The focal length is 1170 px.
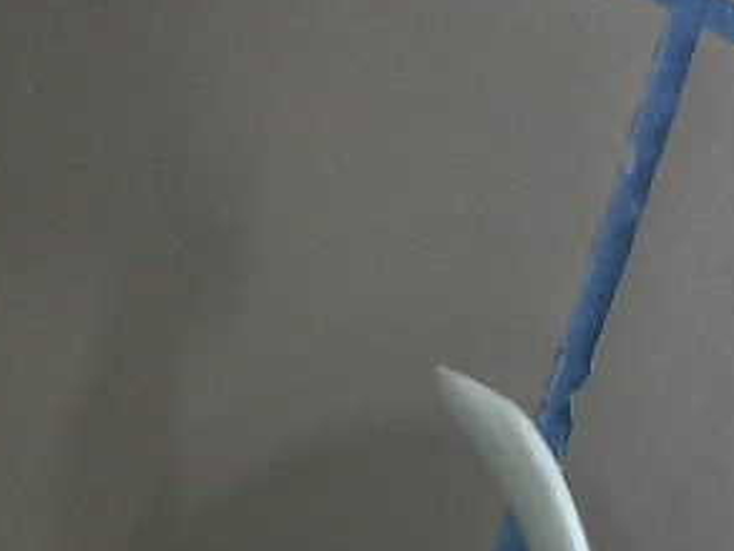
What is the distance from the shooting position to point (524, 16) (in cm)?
26.6

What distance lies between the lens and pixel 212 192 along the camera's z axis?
0.810ft

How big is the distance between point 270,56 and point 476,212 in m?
0.06

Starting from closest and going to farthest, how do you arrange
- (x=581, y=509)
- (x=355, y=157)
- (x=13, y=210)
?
1. (x=13, y=210)
2. (x=355, y=157)
3. (x=581, y=509)

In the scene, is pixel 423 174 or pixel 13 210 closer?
pixel 13 210

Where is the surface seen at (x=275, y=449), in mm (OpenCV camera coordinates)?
(-19, 36, 255)

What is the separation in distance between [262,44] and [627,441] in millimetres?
128

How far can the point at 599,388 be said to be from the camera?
0.28 metres

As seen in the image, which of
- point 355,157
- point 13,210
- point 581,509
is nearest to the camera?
point 13,210

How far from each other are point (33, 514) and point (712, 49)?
186 mm

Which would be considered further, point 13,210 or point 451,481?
point 451,481

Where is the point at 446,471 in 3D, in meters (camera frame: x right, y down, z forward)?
(0.018, 0.044, 0.268)

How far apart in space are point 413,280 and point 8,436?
3.41 inches

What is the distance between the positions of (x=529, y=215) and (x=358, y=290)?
4.5cm

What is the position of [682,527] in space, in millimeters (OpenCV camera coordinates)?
(79, 63, 290)

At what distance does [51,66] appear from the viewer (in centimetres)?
23.5

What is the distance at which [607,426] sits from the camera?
0.28 m

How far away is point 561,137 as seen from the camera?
0.891ft

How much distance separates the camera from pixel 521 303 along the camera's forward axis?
0.889 feet

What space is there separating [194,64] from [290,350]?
0.207 ft

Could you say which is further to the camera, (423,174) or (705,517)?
(705,517)

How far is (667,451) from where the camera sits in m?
0.29

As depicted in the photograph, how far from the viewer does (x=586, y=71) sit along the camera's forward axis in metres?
0.27
